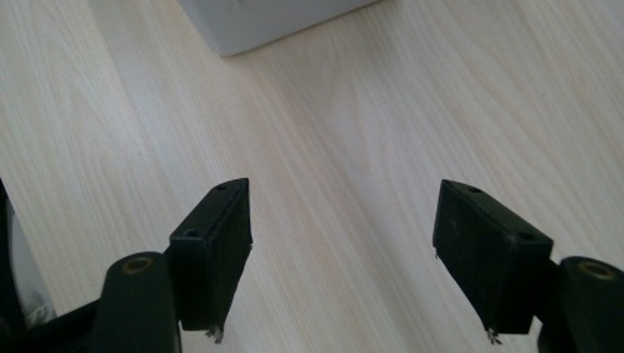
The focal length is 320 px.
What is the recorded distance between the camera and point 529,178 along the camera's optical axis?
0.24 meters

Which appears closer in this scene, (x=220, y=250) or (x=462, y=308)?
(x=220, y=250)

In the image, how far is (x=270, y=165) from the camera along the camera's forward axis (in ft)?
0.76

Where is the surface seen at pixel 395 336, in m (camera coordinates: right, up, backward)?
(0.059, -0.113, -0.226)

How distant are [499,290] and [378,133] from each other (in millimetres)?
177

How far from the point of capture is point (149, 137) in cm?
23.1

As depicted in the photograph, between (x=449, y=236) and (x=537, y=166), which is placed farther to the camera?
(x=537, y=166)

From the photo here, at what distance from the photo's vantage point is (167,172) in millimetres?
229

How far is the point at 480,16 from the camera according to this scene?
24.7 centimetres

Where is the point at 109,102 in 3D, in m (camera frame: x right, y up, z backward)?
(-0.148, 0.054, -0.233)

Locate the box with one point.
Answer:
[265,18]

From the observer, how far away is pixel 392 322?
0.743 feet

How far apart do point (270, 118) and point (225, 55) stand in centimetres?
5.7

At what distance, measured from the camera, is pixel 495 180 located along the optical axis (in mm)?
238

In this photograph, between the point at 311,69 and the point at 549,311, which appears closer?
the point at 549,311

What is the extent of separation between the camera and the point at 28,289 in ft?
0.97

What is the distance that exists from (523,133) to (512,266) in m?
0.22

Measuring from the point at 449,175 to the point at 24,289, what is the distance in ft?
1.27
